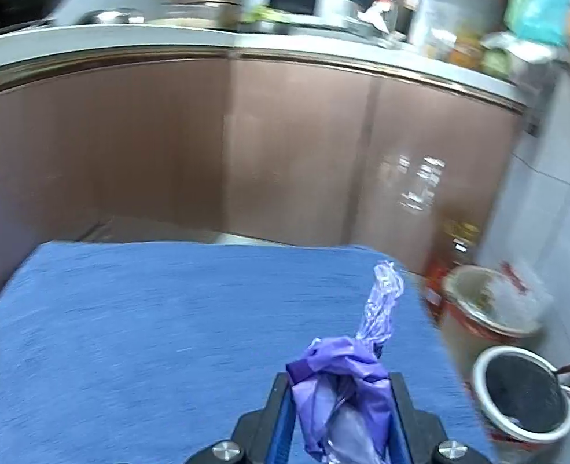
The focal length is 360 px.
1. which is deeper pixel x=485, y=391 or pixel x=462, y=21
pixel x=462, y=21
2. How far off is pixel x=194, y=329 from whoever took this picture (cm)? Just the number.
37.4
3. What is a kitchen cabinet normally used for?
It is normally used for storing things such as dishes, cookware and food.
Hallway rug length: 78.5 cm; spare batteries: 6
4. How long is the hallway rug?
The hallway rug is 78.5 cm long.
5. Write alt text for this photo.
A gripper holds a crumpled piece of plastic above a blue surface, with brown cabinets behind.
6. From the camera's viewpoint, is pixel x=328, y=13 closer in than pixel x=390, y=200? Yes or no?
no
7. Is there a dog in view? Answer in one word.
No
8. Measured from the camera, is the crumpled purple plastic bag at pixel x=345, y=393 farther than pixel x=455, y=76? Yes or no?
no
